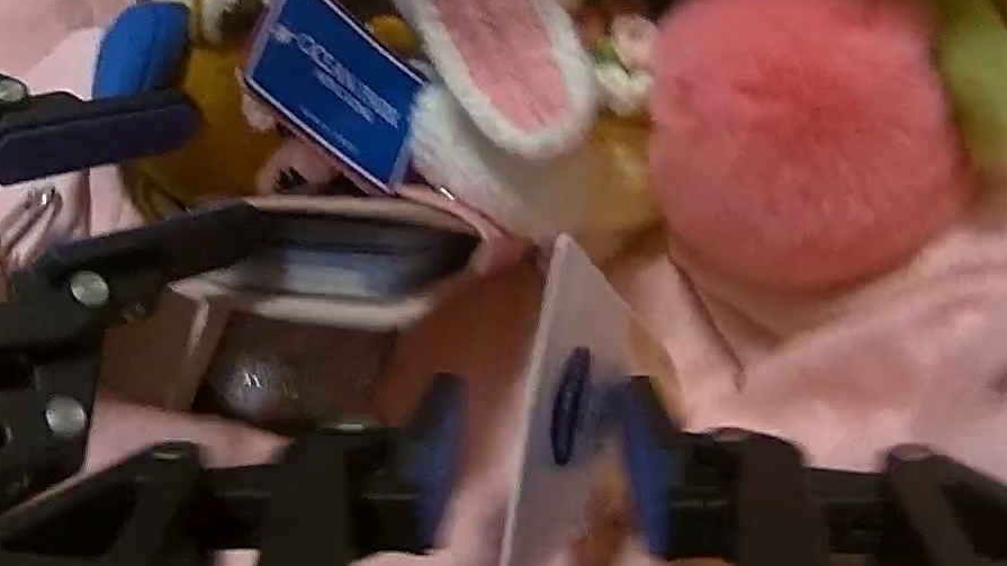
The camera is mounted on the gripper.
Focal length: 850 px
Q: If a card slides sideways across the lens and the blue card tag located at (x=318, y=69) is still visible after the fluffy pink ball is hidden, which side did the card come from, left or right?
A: right
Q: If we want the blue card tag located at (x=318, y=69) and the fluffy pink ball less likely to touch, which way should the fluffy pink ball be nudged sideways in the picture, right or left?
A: right
